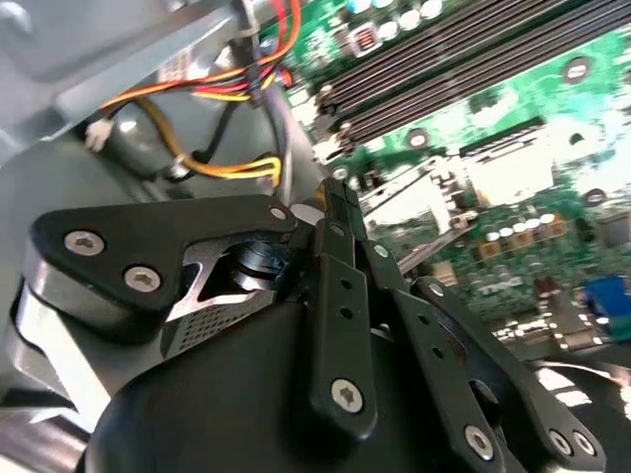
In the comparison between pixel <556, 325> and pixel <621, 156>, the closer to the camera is pixel <621, 156>.
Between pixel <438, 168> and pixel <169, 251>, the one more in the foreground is pixel <169, 251>.
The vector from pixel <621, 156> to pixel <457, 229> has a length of 87 mm.
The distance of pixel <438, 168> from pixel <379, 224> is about 47 mm.
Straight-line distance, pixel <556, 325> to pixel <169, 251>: 250 mm.
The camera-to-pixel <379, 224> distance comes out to 230 mm.
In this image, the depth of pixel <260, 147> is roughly 219 mm.
